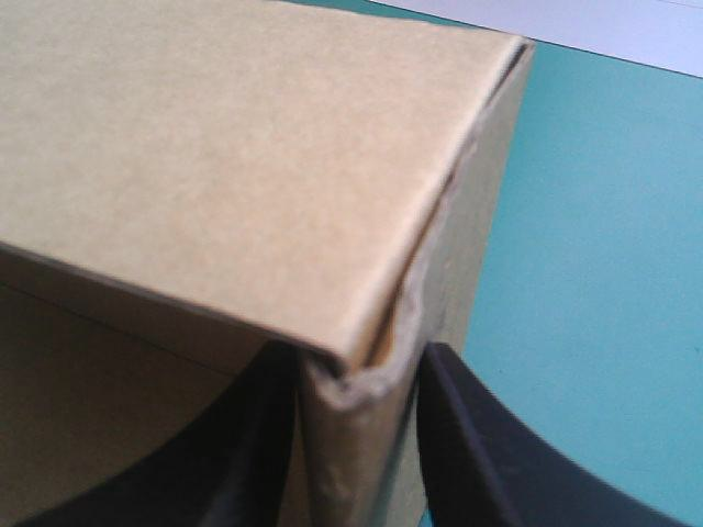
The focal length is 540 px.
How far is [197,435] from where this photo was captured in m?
0.081

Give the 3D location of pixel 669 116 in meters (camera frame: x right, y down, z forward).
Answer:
(0.203, -0.077, 0.349)

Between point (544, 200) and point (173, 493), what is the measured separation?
0.290 meters

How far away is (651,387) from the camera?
24.6 cm

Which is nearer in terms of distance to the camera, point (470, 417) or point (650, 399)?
point (470, 417)

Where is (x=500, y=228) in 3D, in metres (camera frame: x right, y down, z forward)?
(0.085, -0.005, 0.307)

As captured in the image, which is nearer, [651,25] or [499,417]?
[499,417]

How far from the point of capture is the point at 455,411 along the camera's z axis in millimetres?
90

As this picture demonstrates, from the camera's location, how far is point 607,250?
11.50 inches

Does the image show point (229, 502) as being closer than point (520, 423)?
Yes

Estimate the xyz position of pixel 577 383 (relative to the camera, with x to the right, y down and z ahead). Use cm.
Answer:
(10.3, 6.6, 24.9)

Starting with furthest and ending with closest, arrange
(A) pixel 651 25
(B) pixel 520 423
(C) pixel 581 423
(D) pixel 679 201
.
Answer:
(A) pixel 651 25, (D) pixel 679 201, (C) pixel 581 423, (B) pixel 520 423

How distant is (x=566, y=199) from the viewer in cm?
31.6

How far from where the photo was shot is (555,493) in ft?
0.219

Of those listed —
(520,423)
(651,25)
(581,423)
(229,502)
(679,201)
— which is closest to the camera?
(229,502)

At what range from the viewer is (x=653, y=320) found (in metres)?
0.266

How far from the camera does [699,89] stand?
1.188 feet

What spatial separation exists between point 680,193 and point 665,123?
5.9 centimetres

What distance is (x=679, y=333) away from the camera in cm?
26.1

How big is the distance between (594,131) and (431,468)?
0.989ft

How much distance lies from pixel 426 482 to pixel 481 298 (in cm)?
17.7

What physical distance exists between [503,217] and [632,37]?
21.2 cm

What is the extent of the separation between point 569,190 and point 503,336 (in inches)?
4.25
